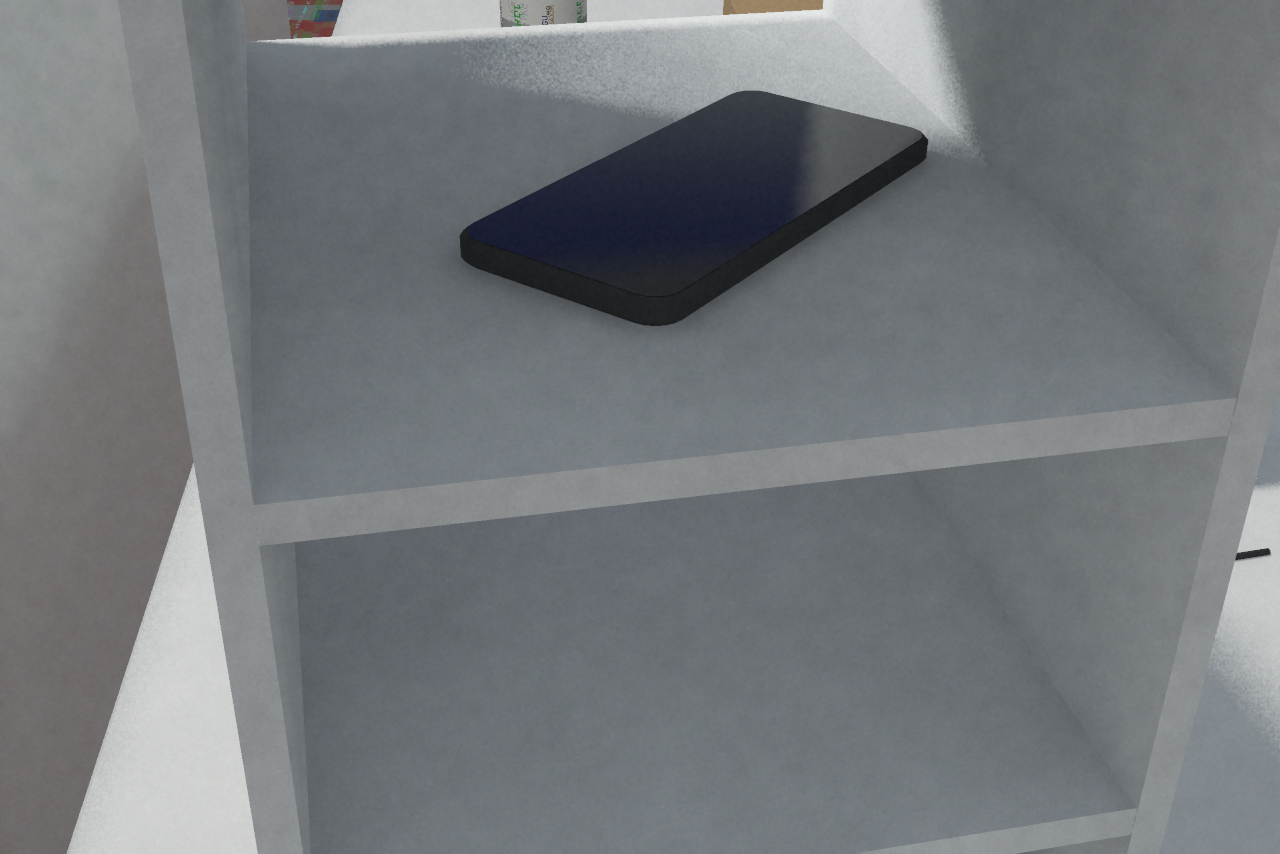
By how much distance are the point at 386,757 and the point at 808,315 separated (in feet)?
0.587

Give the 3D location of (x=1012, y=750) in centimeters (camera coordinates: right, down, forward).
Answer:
(11.0, 9.5, 46.2)

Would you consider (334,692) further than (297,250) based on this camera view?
Yes

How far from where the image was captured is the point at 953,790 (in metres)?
0.448

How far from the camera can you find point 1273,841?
62.7cm

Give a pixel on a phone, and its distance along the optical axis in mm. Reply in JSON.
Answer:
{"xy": [693, 205], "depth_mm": 446}

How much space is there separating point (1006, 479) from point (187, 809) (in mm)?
356

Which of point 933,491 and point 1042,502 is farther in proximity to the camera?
point 933,491

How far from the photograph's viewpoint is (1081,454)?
454 millimetres

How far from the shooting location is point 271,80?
0.556 meters

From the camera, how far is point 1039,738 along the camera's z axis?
0.467m

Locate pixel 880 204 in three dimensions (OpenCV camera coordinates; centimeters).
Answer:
(7.2, -6.6, 46.8)

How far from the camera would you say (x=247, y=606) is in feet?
1.123

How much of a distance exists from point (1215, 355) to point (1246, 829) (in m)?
0.327

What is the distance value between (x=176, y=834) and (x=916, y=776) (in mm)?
321

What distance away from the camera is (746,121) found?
503 millimetres

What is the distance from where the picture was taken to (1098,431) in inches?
14.52
